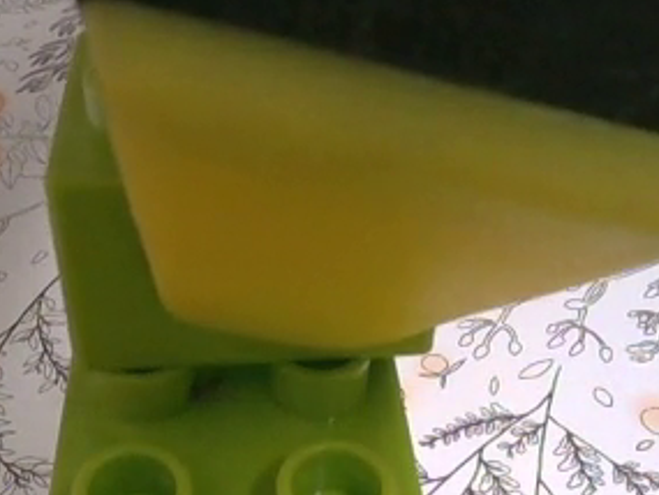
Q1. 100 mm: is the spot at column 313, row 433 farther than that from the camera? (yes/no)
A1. No

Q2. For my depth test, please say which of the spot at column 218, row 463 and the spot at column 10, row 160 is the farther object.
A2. The spot at column 10, row 160

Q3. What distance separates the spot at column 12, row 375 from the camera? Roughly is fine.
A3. 225 mm

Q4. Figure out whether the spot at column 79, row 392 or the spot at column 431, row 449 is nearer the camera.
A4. The spot at column 79, row 392

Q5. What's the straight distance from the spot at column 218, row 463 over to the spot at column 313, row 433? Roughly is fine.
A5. 9 mm

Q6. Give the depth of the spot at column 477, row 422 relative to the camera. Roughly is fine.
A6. 221 mm

